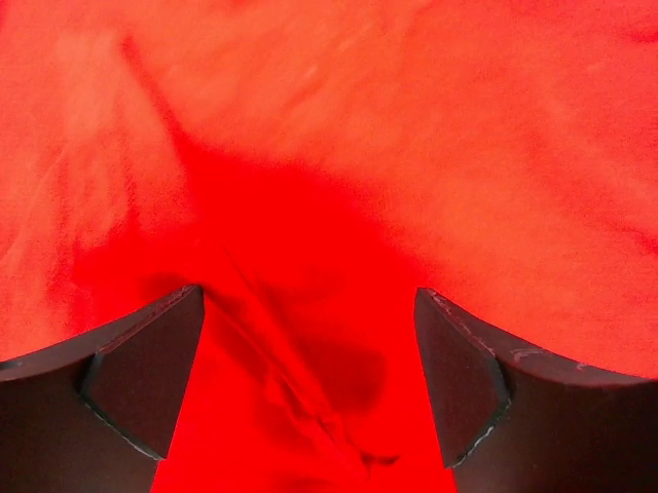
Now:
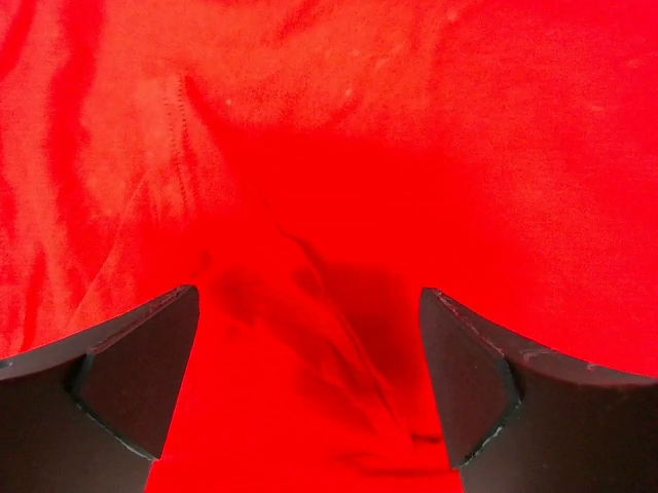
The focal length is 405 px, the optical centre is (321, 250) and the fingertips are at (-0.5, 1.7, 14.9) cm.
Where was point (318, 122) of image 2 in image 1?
[275, 105]
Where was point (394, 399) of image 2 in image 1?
[341, 423]
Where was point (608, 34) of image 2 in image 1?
[573, 35]
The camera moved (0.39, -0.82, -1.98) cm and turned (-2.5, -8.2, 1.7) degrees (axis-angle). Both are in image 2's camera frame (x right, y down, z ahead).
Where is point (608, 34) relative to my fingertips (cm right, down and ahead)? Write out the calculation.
Same point in image 1: (573, 35)
Lens distortion: small
With the camera's turn undone = (573, 35) rotated by (2.5, 8.2, -1.7) degrees = (663, -23)
Parallax in y = -23 − 34 = -57 px
Pixels from centre = -23 − 250 = -273 px
Depth = (focal length × move down − pixels from centre × move ahead) ÷ parallax = (405 × (-0.82) − (-273) × (-1.98)) ÷ (-57) = (-332.1 − 540.54) ÷ (-57) = -872.64 ÷ (-57) = 15.3 cm
Right of the camera ≈ 11.0 cm
Down from the camera ≈ -8.3 cm
Offset = (right, down, depth) − fingertips = (11.0, -8.3, 15.3) − (-0.5, 1.7, 14.9) = (11.5, -10.0, 0.4) cm
Between the fingers? no
